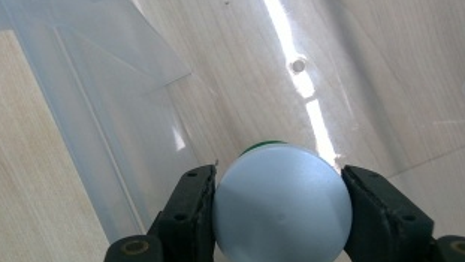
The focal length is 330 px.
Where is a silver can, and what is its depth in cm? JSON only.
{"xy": [281, 211], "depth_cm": 8.4}
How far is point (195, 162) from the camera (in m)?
0.17
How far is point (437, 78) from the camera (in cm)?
16.9
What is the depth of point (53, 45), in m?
0.17
